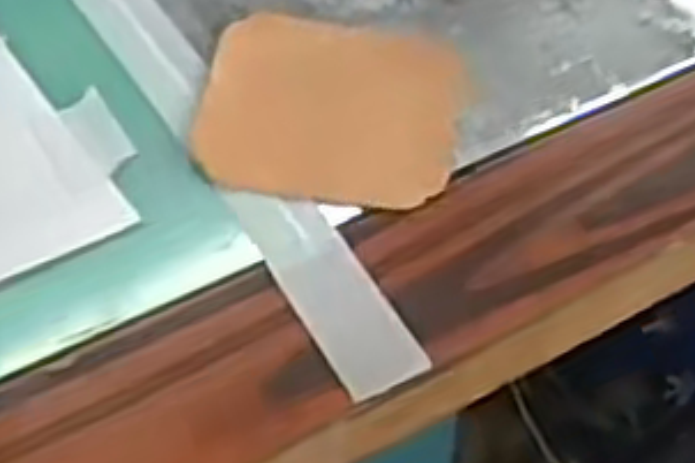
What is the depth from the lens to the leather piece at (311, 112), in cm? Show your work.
Edges: (195, 111), (464, 111)
Actual size parallel to the image plane ≈ 8.6 cm
Size in pixels = 464 - 195 = 269 px
Focal length ≈ 1400 px
Depth = focal length × actual size / size in pixels = 1400 × 8.6 / 269 = 44.8 cm
